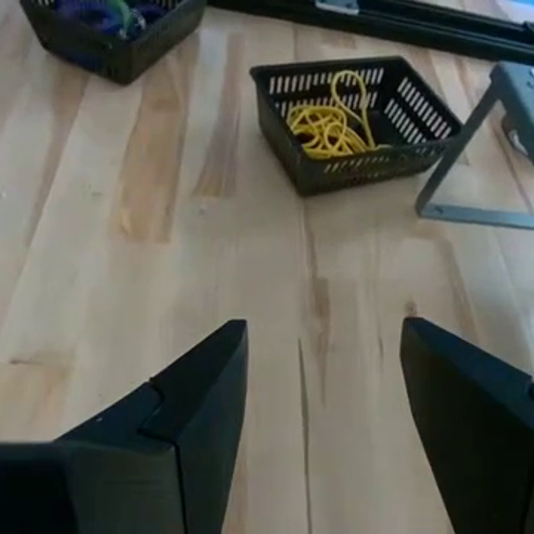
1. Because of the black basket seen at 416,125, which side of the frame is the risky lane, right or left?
right
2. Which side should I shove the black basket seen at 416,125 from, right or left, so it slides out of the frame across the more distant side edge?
right
